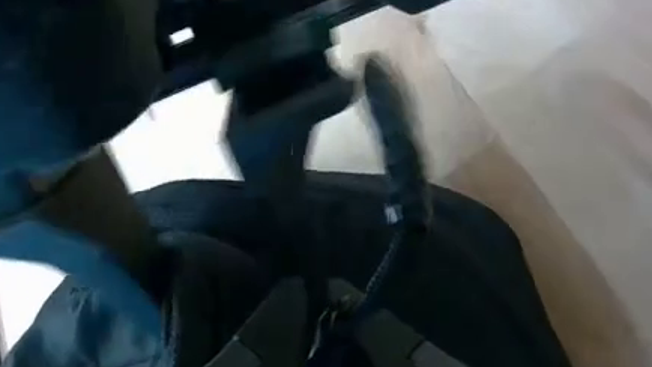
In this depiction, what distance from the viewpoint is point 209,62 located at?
0.114 metres

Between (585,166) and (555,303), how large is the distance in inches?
2.10

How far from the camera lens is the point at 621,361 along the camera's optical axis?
7.15 inches

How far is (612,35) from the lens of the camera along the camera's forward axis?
0.631ft

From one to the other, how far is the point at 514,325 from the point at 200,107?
251mm

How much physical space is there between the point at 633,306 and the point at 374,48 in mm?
159

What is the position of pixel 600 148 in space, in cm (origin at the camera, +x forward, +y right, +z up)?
(19.2, 10.0, 1.3)

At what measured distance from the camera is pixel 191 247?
0.487 feet

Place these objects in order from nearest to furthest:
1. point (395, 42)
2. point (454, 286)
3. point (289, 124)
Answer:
1. point (289, 124)
2. point (454, 286)
3. point (395, 42)

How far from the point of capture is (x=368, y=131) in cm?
25.5

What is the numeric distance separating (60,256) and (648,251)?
191 millimetres

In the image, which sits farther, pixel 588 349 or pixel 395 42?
pixel 395 42

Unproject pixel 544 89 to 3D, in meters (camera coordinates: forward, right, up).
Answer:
(0.205, 0.086, 0.037)

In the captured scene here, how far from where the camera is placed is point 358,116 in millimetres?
260

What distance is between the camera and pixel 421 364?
67mm

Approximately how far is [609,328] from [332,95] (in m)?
0.143

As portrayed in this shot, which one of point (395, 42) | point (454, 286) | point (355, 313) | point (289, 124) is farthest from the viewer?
point (395, 42)

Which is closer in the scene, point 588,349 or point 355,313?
point 355,313

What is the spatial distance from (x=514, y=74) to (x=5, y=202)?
7.55 inches

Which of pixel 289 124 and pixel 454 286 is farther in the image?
pixel 454 286

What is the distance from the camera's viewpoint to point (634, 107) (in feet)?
0.613

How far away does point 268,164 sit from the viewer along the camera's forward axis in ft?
0.395

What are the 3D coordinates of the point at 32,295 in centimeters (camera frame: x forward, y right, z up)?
(50.1, -32.7, -12.4)
